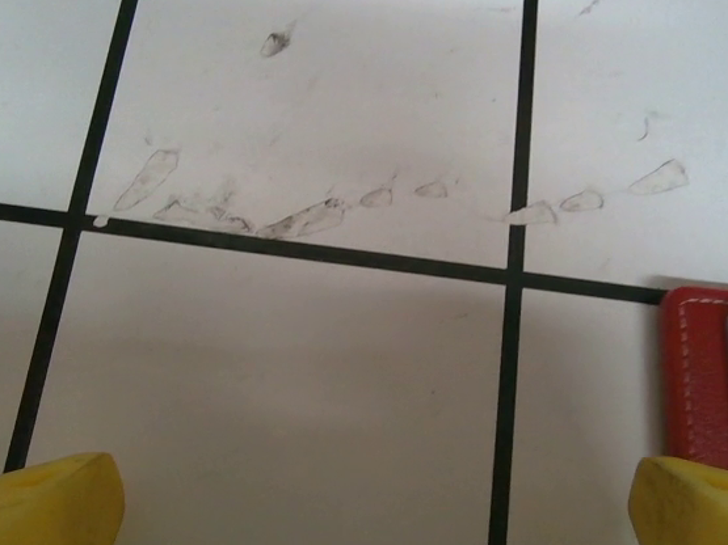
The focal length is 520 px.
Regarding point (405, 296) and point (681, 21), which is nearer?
point (405, 296)

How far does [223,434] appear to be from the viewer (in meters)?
0.107

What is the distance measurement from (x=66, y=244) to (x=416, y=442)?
0.088 meters

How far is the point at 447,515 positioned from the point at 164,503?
0.190 feet

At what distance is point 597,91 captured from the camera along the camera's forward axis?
13.1cm

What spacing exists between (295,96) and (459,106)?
0.130 feet

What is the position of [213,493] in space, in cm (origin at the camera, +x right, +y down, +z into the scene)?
(-3.1, 4.5, 10.4)

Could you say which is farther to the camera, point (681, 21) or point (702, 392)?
point (681, 21)

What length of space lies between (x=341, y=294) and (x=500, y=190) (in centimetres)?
4.5

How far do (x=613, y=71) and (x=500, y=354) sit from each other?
0.079 meters

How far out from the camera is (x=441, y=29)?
0.435 feet

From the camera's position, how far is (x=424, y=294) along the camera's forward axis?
0.381 feet

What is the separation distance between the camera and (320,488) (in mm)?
105

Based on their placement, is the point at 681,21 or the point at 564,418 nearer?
the point at 564,418

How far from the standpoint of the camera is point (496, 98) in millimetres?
129

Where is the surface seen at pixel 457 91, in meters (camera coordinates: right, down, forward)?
(0.023, -0.044, 0.129)

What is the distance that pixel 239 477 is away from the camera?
10.5cm

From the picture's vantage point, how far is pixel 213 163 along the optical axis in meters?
0.121

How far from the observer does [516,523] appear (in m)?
0.105

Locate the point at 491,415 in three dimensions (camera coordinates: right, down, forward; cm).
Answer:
(2.7, 3.1, 11.0)

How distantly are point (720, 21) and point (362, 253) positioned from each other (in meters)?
0.115
